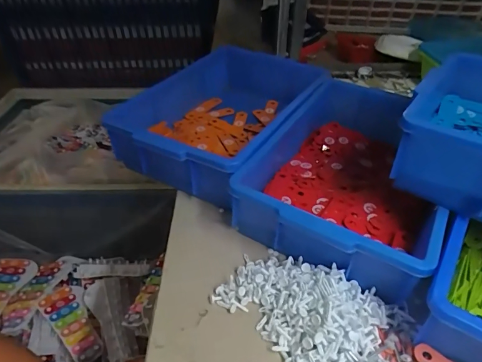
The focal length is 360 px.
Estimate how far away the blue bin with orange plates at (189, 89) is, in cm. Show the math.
Edges: (103, 123), (328, 74)
True span ≈ 40.4 cm
Span in pixels = √((328 − 103)² + (123 − 74)²) = 230 px
Depth = focal length × true span ÷ span in pixels = 360 × 40.4 ÷ 230 = 63.2 cm
